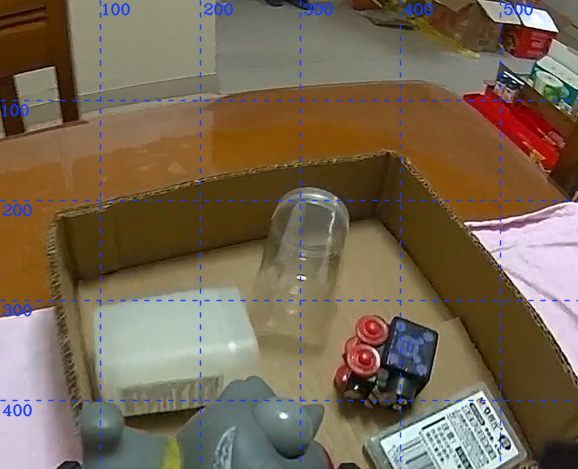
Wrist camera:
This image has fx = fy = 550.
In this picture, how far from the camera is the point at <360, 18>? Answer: The depth is 10.4 ft.
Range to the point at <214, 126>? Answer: Depth: 1.8 ft.
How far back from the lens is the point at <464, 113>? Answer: That's 2.1 ft.
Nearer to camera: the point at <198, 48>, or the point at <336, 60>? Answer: That's the point at <198, 48>.
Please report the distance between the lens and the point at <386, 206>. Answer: Maybe 1.4 ft.
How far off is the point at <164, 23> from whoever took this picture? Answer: That's 6.3 ft.
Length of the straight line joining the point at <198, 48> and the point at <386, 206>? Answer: Straight line: 6.1 ft.
